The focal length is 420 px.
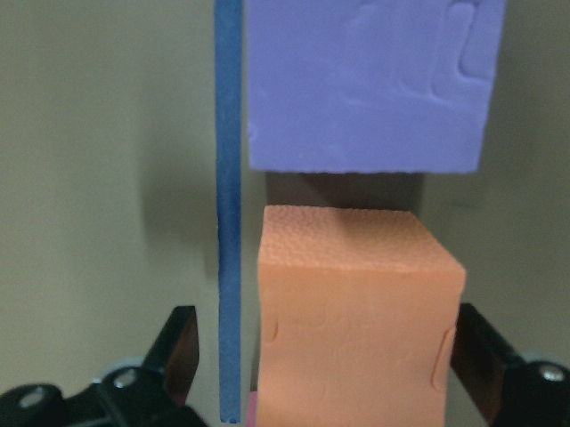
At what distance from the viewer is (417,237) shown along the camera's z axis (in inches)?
5.60

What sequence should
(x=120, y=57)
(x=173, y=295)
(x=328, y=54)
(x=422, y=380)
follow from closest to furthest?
(x=328, y=54), (x=422, y=380), (x=120, y=57), (x=173, y=295)

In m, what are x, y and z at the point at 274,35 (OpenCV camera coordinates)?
(-0.004, -0.042, 0.099)

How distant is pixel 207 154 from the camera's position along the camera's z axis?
166mm

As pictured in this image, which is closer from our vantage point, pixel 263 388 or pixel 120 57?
pixel 263 388

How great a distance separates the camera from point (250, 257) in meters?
0.178

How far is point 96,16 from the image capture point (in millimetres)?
151

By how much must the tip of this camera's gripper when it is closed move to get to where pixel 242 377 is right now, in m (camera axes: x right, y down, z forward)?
(-0.035, 0.039, 0.036)

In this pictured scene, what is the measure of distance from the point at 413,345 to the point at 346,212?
0.202 feet

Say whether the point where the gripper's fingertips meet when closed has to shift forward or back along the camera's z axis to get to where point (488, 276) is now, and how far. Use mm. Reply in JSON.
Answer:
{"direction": "forward", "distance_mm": 22}

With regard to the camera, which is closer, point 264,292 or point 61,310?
point 264,292

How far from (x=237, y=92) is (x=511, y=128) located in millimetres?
108

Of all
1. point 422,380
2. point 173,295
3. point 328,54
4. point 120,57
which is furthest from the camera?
point 173,295

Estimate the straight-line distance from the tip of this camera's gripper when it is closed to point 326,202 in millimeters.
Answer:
44

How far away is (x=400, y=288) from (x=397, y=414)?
0.042 m

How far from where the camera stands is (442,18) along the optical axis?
9.7 cm

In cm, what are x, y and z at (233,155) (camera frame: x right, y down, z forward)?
(-2.3, -2.3, 16.6)

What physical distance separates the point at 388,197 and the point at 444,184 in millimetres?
23

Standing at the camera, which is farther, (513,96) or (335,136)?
(513,96)

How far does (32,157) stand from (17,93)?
25 mm

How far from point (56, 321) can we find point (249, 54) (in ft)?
0.511

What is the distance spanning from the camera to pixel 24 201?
0.562ft

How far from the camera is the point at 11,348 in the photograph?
0.627 ft

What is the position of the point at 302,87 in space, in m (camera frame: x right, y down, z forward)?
(0.002, -0.031, 0.102)

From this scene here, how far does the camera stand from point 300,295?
0.119 meters

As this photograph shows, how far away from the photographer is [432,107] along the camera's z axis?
103 mm

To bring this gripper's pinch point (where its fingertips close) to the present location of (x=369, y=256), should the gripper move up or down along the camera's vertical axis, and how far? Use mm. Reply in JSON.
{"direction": "up", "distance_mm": 25}
